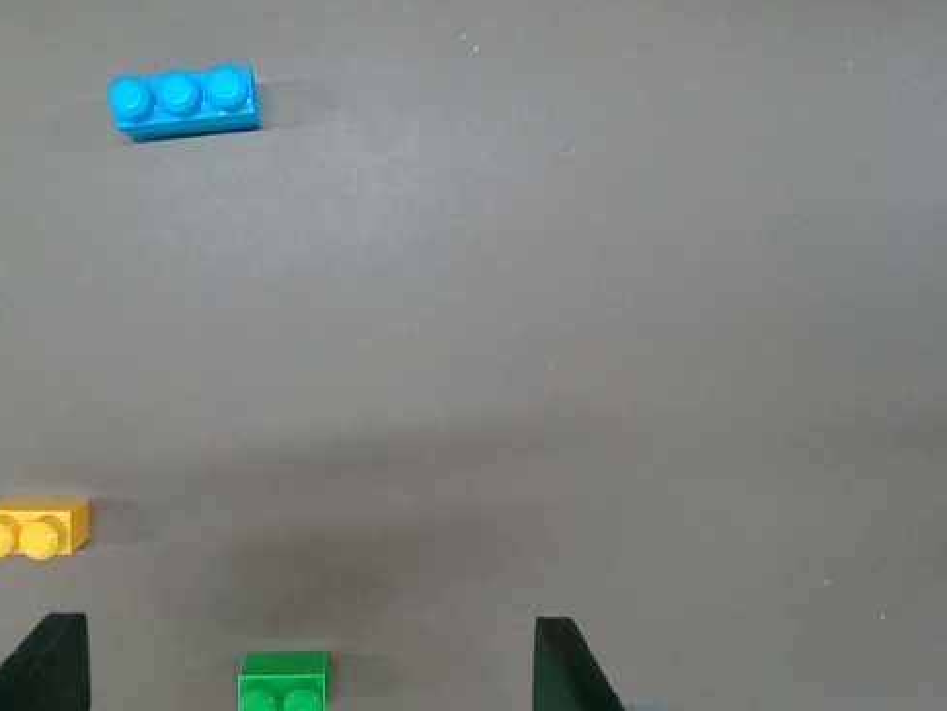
end effector move to the green two-stud block at (281, 680) (L/R, U/D, F/B): 4.8 centimetres left, 20.7 centimetres down, 35.3 centimetres forward.
fingertips → the longer blue block at (176, 104): 40.9 centimetres.
the yellow block at (41, 528) fingertip range: 40.6 centimetres.
